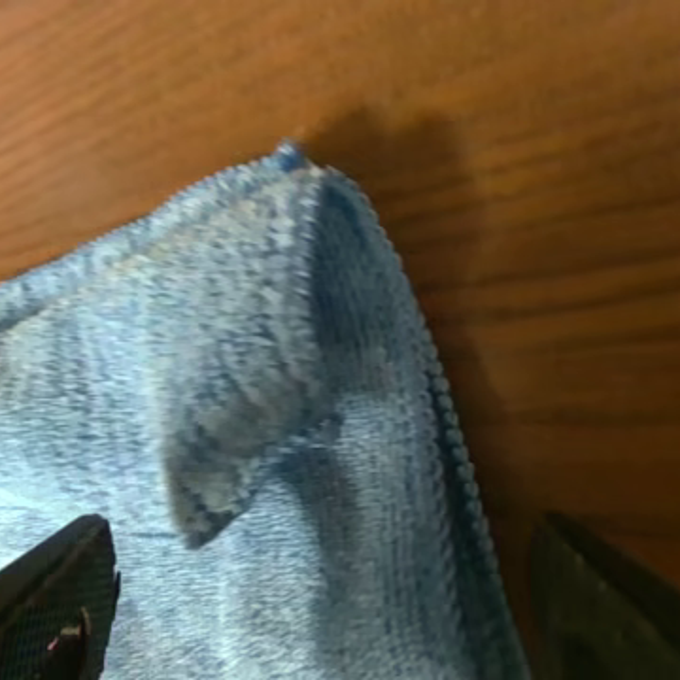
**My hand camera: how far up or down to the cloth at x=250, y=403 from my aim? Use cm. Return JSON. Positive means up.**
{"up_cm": 1.7}

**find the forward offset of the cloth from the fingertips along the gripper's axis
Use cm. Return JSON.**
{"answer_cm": 1.9}

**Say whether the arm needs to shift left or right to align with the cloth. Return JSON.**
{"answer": "left"}

